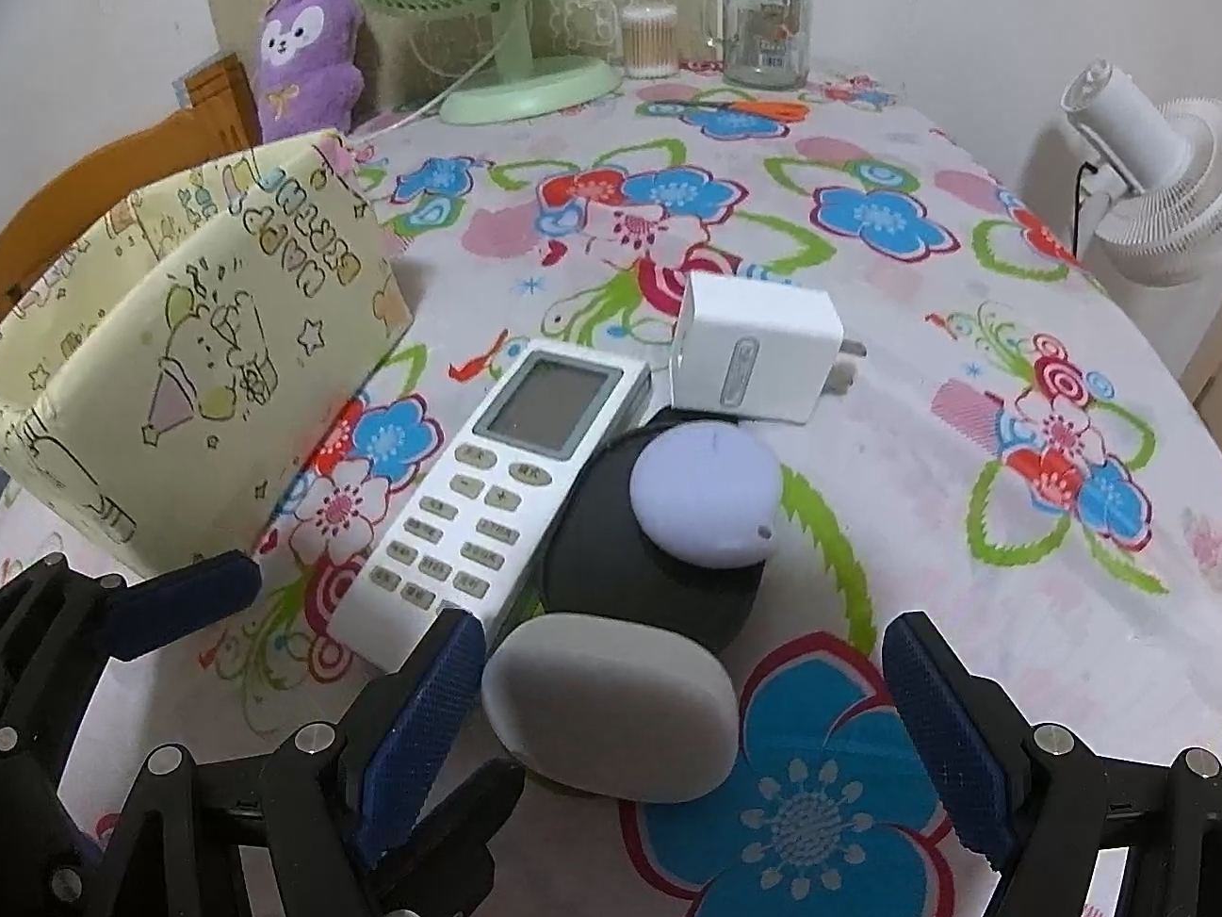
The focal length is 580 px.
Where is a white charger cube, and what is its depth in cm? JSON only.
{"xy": [753, 360], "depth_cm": 16.5}
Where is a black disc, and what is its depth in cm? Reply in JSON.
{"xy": [612, 562], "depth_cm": 13.9}
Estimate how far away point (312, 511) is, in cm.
17.0
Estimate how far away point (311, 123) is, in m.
0.417
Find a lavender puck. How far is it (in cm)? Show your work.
Pixel: (707, 493)
Edges: (628, 485), (778, 502)
Size in the image = sqrt((778 - 628)^2 + (502 - 485)^2) = 151 px
True size: about 3.7 cm
Depth = focal length * true size / size in the image = 580 * 3.7 / 151 = 14.2 cm
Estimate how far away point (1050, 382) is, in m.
0.199
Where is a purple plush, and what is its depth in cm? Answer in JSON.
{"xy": [306, 54], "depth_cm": 37.1}
